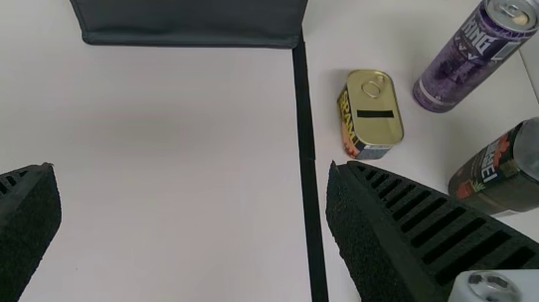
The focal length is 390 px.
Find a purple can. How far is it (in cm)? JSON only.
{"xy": [504, 20], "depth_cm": 37.2}
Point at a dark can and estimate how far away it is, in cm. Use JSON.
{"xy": [497, 183], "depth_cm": 37.2}
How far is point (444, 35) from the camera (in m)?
0.559
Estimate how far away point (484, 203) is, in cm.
40.0
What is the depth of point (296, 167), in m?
0.468
